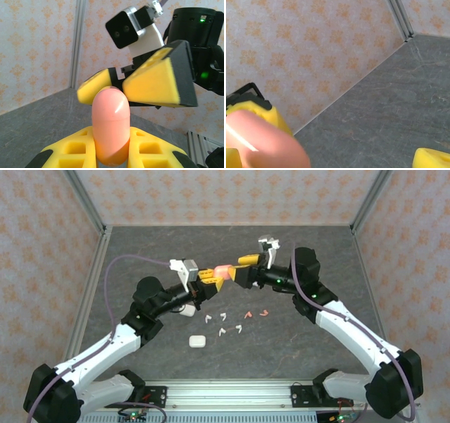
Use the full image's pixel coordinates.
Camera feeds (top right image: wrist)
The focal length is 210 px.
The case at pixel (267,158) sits 3.6 inches from the camera.
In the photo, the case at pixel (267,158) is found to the left of the gripper.
